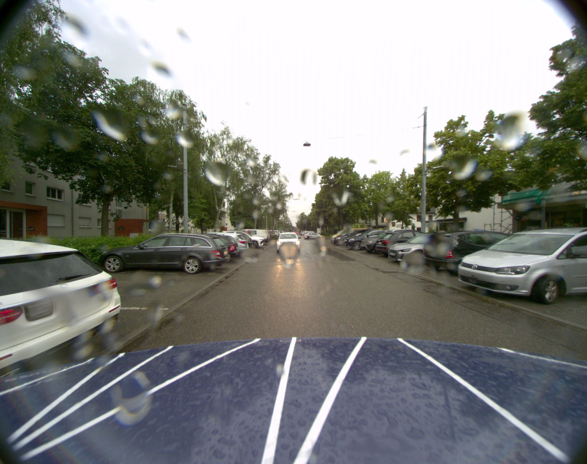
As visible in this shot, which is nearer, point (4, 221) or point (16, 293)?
point (16, 293)

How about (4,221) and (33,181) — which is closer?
(4,221)

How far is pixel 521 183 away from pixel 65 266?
680 inches

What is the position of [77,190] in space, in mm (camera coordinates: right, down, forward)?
(-20133, -4048, 19133)

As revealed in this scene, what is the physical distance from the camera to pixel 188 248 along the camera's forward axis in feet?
24.9

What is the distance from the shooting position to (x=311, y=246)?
75.1 feet

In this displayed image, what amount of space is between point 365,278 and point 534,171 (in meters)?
10.8

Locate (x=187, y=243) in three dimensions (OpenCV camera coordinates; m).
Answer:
(-3.97, 0.33, 7.62)

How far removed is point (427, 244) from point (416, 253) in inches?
74.8

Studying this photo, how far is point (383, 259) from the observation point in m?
12.4

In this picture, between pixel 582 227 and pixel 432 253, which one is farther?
pixel 582 227

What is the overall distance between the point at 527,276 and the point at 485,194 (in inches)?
681

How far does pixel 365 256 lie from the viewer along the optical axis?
1417cm

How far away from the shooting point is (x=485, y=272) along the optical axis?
16.3ft

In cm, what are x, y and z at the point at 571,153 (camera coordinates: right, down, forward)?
(1219, -355, 906)

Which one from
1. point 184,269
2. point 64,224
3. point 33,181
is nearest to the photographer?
point 184,269

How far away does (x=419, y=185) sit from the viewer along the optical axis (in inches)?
794

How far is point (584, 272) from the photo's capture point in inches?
174

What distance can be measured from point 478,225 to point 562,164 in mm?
20467

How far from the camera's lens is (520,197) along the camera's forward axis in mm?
17629

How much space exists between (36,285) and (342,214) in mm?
32925

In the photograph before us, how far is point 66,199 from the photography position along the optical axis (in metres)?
21.7

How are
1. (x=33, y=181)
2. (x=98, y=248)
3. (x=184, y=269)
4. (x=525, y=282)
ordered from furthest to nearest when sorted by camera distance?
1. (x=33, y=181)
2. (x=98, y=248)
3. (x=184, y=269)
4. (x=525, y=282)
